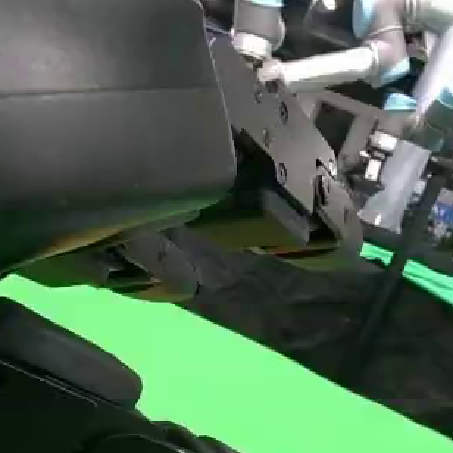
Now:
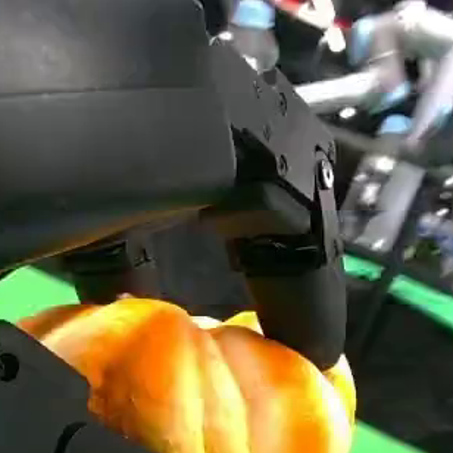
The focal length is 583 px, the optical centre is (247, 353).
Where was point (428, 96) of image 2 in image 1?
[429, 72]
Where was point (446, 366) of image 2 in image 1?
[452, 347]
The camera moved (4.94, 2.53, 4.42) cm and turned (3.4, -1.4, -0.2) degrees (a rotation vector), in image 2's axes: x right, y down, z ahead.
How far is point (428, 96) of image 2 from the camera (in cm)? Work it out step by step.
Match in image 1: (429, 72)
Lens distortion: too large to triangulate
Depth ≈ 161.9 cm
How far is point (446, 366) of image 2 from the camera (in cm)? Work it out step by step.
Match in image 1: (452, 347)
Lens distortion: small
Without the rotation = (452, 347) rotated by (-3.4, 1.4, 0.2) degrees = (468, 382)
Disparity in x = 468 - 446 = 22 px
Pixels from centre = 468 - 247 = 221 px
Depth = (focal length * move right - pixels from centre * move ahead) / disparity = (583 * 4.94 - 221 * 4.42) / 22 = (2880.02 - 976.82) / 22 = 1903.2 / 22 = 86.5 cm
